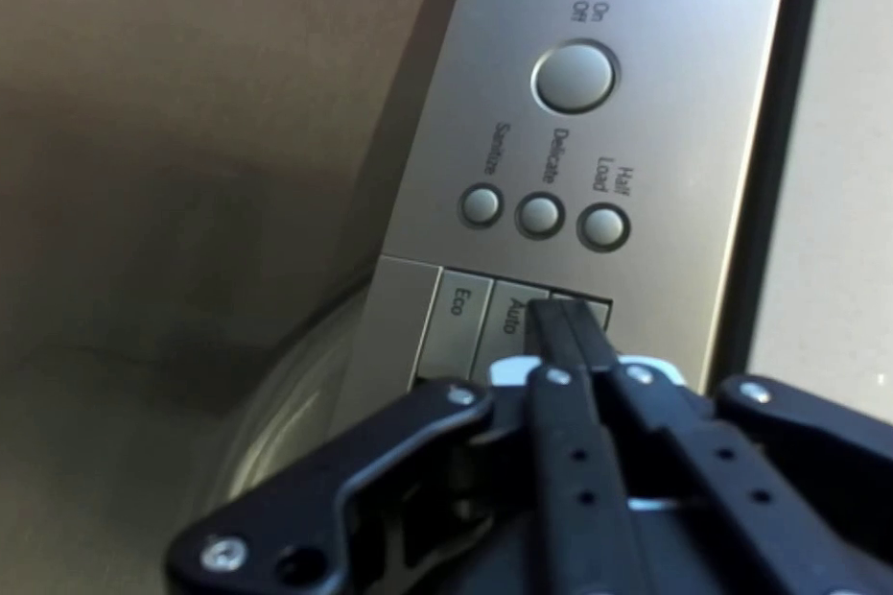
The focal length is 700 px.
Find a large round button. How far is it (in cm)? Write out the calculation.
Pixel: (573, 80)
Edges: (535, 78), (613, 78)
Size in the image = 613 - 535 = 78 px
Physical size ~ 2.1 cm
Distance from the camera = focal length * physical size / size in the image = 700 * 2.1 / 78 = 18.8 cm
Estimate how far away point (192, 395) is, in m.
0.796
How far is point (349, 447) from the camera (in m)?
0.105
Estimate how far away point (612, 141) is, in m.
0.188
